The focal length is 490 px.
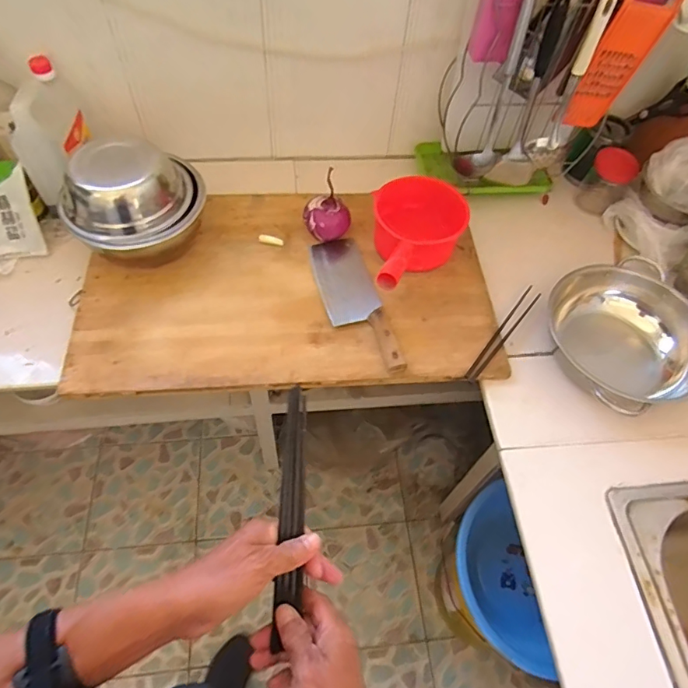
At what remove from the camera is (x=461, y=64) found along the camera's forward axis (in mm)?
863

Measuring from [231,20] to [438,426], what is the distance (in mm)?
1167

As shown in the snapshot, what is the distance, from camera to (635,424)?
79.1cm

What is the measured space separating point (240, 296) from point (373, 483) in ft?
2.848

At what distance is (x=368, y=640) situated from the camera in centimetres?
126.5

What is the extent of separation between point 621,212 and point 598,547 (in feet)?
2.155

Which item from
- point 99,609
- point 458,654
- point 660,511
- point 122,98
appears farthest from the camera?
point 458,654

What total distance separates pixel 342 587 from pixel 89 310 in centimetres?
98.1

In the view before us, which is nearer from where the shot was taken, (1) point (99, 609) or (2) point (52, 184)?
(1) point (99, 609)

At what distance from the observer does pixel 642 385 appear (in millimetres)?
865

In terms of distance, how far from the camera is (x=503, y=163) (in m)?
0.951

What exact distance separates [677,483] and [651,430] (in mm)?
89

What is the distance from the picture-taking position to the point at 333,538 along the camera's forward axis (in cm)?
141.9

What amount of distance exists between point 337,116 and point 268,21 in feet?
0.732

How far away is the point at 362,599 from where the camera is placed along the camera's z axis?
4.312 ft

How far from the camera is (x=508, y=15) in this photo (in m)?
0.742

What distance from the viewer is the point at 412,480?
4.951 ft

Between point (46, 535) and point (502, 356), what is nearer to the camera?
point (502, 356)

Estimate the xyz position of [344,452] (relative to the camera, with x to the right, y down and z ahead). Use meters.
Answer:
(0.001, 0.309, 1.403)

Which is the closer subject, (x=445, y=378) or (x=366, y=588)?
(x=445, y=378)

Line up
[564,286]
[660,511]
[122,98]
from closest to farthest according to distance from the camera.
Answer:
1. [660,511]
2. [564,286]
3. [122,98]

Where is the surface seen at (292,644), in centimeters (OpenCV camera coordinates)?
(-4.4, 25.7, 42.1)

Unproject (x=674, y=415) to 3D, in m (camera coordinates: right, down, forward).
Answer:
(0.550, 0.120, 0.821)
